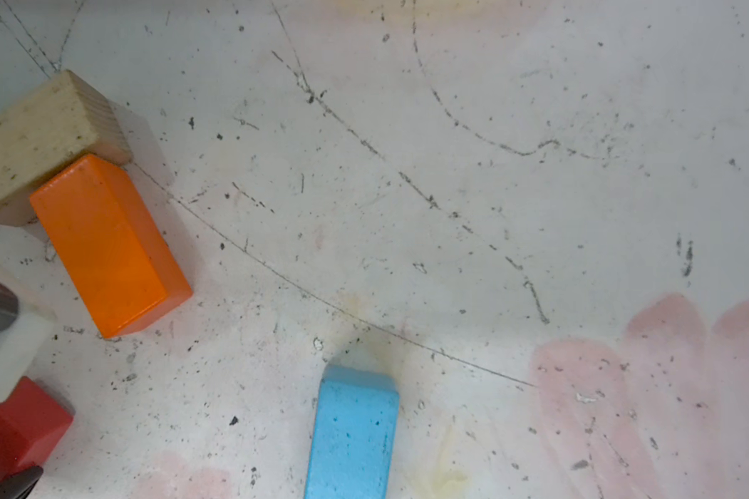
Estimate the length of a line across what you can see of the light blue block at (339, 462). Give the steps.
Physical size ≈ 2.8 cm
Edge pixels: (310, 458), (388, 470)
Size in the image = √((388 - 310)² + (470 - 458)²) = 79 px
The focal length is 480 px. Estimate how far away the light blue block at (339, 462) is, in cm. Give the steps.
Depth = focal length · physical size / size in the image = 480 · 2.8 / 79 = 17.0 cm
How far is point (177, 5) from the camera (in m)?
0.208
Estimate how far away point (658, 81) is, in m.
0.189
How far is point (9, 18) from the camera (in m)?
0.216
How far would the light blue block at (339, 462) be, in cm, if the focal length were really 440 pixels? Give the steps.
Depth = focal length · physical size / size in the image = 440 · 2.8 / 79 = 15.6 cm
